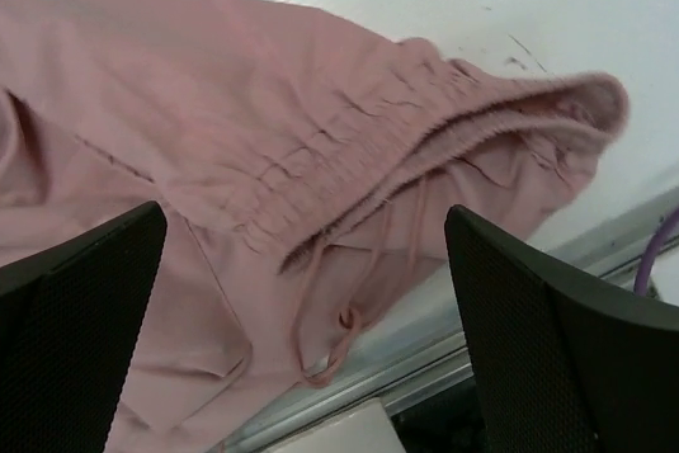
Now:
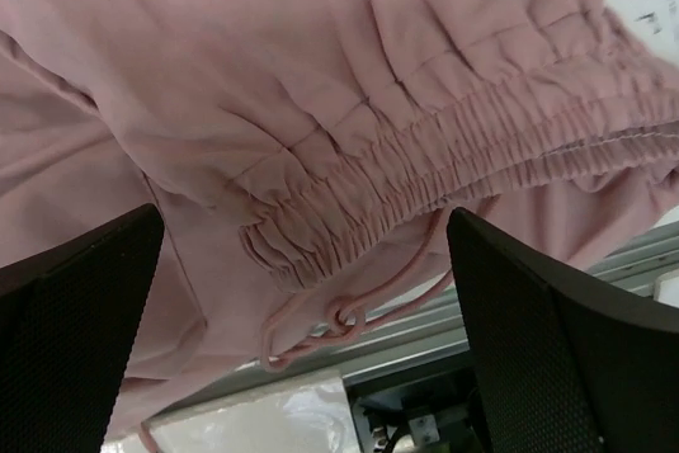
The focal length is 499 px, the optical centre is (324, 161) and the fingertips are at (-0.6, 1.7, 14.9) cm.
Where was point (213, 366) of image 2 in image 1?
[262, 383]
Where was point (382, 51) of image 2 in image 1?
[307, 116]
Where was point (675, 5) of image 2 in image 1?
[528, 50]
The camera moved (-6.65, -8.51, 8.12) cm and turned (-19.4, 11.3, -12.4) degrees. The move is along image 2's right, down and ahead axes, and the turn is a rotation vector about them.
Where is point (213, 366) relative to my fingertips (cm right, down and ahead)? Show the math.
Same point in image 1: (262, 383)
Lens distortion: small
Without the rotation = (262, 383) rotated by (19.4, -11.3, 12.4) degrees = (140, 180)
Shift in y = 180 - 366 = -186 px
Pixels from centre = 180 - 161 = 19 px
Depth = (focal length × move down - pixels from centre × move ahead) / shift = (499 × (-8.51) - 19 × 8.12) / (-186) = (-4246.49 - 154.28) / (-186) = -4400.77 / (-186) = 23.7 cm
Right of the camera = (x - centre x) × depth / focal length = (213 - 324) × 23.7 / 499 = -5.3 cm
Down from the camera = (y - centre y) × depth / focal length = (366 - 161) × 23.7 / 499 = 9.7 cm
From the fingertips = (right, down, depth) - fingertips = (-5.3, 9.7, 23.7) - (-0.6, 1.7, 14.9) = (-4.7, 8.0, 8.8) cm
Between the fingers? no
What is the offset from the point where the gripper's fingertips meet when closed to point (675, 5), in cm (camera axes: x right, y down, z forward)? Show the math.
Same point in image 1: (528, 50)
Lens distortion: small
Without the rotation = (528, 50) rotated by (19.4, -11.3, 12.4) degrees = (477, -92)
Shift in x = 477 - 675 = -198 px
Pixels from centre = 477 - 324 = 153 px
Depth = (focal length × move right - pixels from centre × move ahead) / shift = (499 × (-6.65) - 153 × 8.12) / (-198) = (-3318.35 - 1242.36) / (-198) = -4560.71 / (-198) = 23.0 cm
Right of the camera ≈ 16.5 cm
Down from the camera ≈ -7.3 cm
From the fingertips = (right, down, depth) - fingertips = (16.5, -7.3, 23.0) - (-0.6, 1.7, 14.9) = (17.1, -9.0, 8.1) cm
Between the fingers? no
